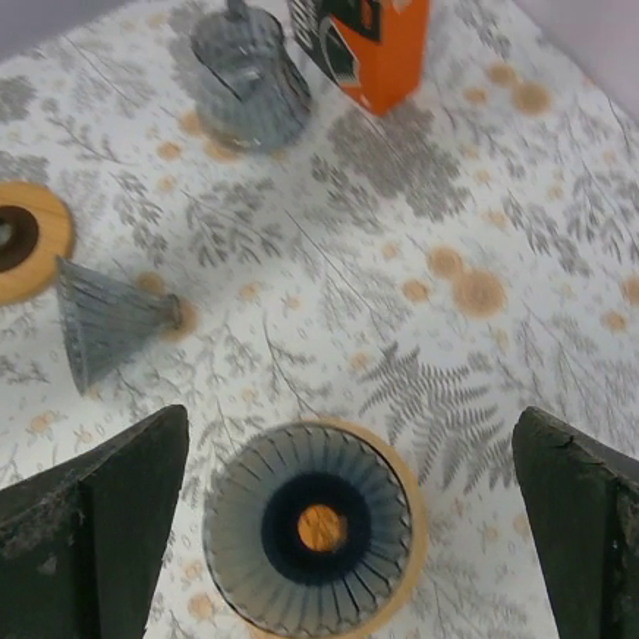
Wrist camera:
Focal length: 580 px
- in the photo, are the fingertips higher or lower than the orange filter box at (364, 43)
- Lower.
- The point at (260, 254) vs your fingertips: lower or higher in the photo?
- Higher.
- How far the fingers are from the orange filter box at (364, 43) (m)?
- 0.439 m.
